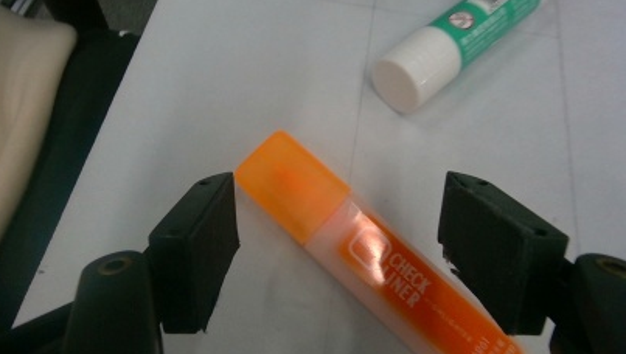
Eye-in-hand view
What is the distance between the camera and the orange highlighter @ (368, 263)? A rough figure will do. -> The camera is separated from the orange highlighter @ (368, 263) by 11 cm.
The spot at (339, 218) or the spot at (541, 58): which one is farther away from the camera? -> From the camera's viewpoint, the farther of the spot at (339, 218) and the spot at (541, 58) is the spot at (541, 58).
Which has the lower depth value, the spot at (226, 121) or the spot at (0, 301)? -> Of the spot at (226, 121) and the spot at (0, 301), nearest the camera position is the spot at (226, 121).
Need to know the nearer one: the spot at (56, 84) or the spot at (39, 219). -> Between the spot at (56, 84) and the spot at (39, 219), the one closer to the camera is the spot at (39, 219).
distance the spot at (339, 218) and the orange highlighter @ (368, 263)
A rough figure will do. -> Going straight from the spot at (339, 218) to the orange highlighter @ (368, 263) covers 2 cm.
